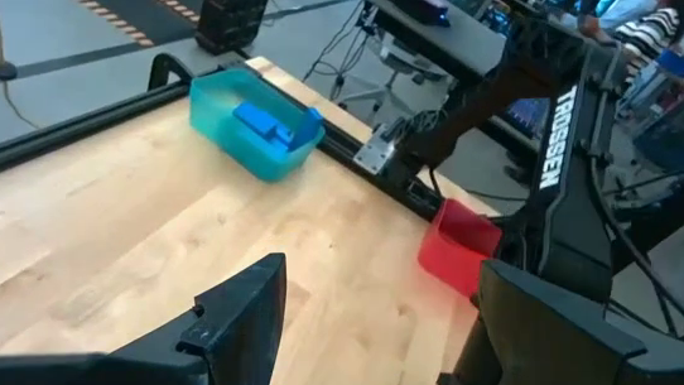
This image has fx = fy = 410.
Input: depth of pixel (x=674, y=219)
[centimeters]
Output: 57.7 centimeters
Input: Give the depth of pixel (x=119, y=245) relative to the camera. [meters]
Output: 0.448 meters
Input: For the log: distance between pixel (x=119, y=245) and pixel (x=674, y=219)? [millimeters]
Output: 739 millimeters
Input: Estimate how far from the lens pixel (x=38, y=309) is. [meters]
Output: 0.369 meters
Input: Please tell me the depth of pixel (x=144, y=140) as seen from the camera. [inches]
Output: 22.8 inches
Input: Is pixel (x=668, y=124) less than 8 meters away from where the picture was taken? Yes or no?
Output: Yes
